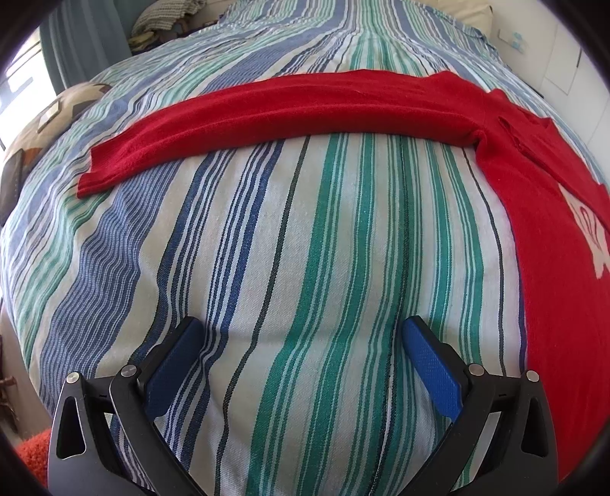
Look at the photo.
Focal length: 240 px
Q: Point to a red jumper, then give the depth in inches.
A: (313, 111), 5.1 inches
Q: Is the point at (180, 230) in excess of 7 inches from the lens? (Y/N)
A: N
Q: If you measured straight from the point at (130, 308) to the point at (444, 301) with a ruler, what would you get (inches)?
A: roughly 5.4 inches
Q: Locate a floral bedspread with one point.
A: I don't see a floral bedspread.
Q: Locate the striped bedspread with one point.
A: (305, 248)
